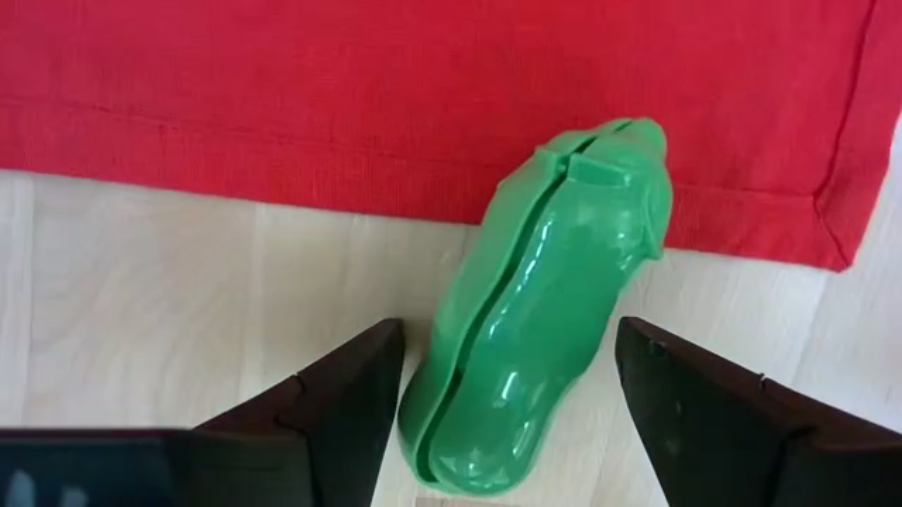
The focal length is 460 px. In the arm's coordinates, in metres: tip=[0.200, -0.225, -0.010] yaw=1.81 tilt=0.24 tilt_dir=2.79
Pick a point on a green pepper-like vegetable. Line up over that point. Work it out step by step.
Green pepper-like vegetable: pixel (543, 304)
Where the gripper would land: (496, 337)
Gap right in the picture ~ 0.003 m
Gap up in the picture ~ 0.015 m
Picture right, in the arm's axes = (cos(yaw), sin(yaw)) = (cos(1.81), sin(1.81)) = (-0.237, 0.972)
Picture up, in the arm's axes = (-sin(yaw), cos(yaw)) = (-0.972, -0.237)
Move = gap right * picture right + gap up * picture up = 0.003 * (-0.237, 0.972) + 0.015 * (-0.972, -0.237) = (-0.015, -0.001) m
Target = tip + move = (0.200, -0.225) + (-0.015, -0.001) = (0.185, -0.226) m
Length of the move = sqrt((-0.015)**2 + (-0.001)**2) = 0.015 m
Already lined up (within 0.02 m)? 0.015 < 0.02, so yes
